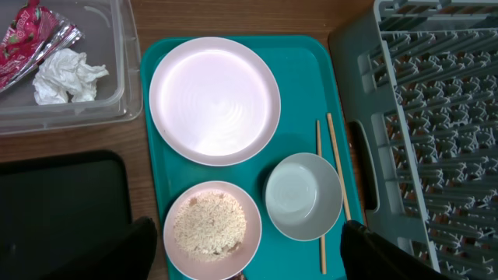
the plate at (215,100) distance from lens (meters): 0.371
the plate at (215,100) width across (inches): 7.3
